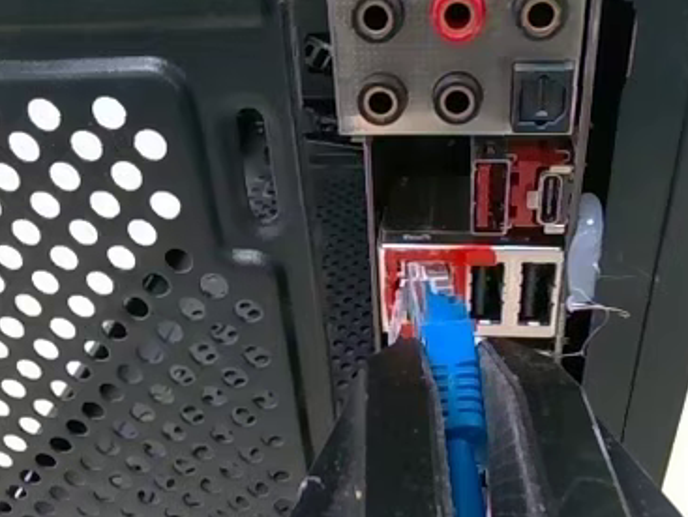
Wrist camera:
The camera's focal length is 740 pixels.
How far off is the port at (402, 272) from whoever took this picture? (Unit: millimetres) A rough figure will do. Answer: 131
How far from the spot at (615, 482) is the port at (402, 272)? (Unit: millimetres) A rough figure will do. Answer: 70
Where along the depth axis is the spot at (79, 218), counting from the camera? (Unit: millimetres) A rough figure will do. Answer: 127
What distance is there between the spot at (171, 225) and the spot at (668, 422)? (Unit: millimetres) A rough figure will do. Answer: 101
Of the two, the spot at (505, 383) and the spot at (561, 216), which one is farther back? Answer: spot at (561, 216)
